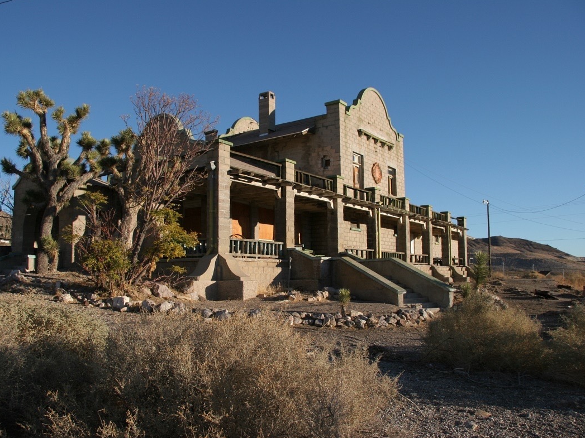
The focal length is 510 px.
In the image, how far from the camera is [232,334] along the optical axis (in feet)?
14.5

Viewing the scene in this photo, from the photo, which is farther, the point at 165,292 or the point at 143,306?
the point at 165,292

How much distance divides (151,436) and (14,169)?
57.3 feet

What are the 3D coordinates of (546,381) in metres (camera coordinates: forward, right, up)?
(7.35, 3.64, -2.33)

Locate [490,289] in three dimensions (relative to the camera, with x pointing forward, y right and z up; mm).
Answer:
(28317, 10935, -3893)

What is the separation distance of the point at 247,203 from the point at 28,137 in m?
9.86

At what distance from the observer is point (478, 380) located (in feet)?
23.9

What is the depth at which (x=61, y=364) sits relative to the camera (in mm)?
5006

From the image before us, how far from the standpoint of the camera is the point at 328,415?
372 cm

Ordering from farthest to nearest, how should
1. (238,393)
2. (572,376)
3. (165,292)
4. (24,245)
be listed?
(24,245) → (165,292) → (572,376) → (238,393)

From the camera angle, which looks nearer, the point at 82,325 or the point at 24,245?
the point at 82,325

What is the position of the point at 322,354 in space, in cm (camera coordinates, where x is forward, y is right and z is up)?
(450, 27, -120)

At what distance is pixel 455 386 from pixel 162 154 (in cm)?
1102

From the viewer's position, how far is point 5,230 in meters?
33.4

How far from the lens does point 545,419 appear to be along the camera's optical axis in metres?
5.53

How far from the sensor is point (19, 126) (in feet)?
53.7

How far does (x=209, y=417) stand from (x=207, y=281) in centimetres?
1241

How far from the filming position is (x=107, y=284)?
13170mm

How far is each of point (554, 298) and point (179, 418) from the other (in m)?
25.0

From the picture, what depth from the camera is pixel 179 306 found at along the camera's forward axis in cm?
1139

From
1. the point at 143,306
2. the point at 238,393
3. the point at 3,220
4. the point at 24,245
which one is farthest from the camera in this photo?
the point at 3,220

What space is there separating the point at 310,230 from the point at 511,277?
3036cm

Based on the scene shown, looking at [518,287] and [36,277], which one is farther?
[518,287]
